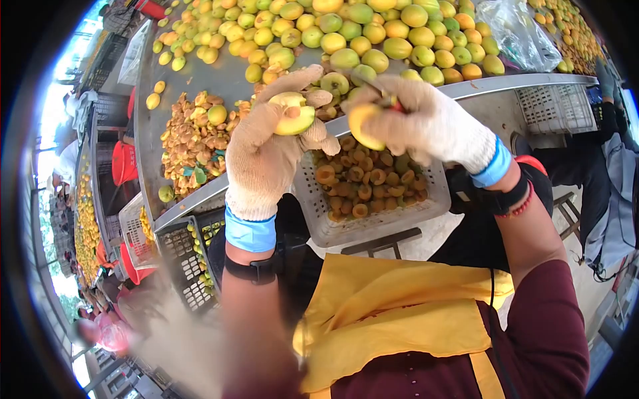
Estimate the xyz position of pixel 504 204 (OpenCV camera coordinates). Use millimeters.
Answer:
(190, 0, 176)

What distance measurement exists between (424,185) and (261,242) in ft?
1.605

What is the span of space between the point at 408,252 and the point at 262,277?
65.2 cm

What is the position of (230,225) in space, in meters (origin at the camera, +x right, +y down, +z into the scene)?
(-0.120, 0.024, 0.206)

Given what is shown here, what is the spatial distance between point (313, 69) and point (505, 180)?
235mm

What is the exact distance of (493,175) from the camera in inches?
6.55

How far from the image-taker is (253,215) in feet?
0.686

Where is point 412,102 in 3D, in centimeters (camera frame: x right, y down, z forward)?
(7.2, -9.7, 16.9)

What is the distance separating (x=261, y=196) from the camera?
20.1cm

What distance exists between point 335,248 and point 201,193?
55.9 centimetres

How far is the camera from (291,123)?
0.183 meters

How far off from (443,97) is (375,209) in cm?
46.2

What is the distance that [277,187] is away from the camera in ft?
0.707

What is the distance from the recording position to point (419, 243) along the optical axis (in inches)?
29.83

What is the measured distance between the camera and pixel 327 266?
36.4cm

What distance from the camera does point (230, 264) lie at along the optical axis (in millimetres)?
224

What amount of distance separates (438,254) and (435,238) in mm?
375

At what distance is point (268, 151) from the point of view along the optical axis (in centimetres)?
19.0
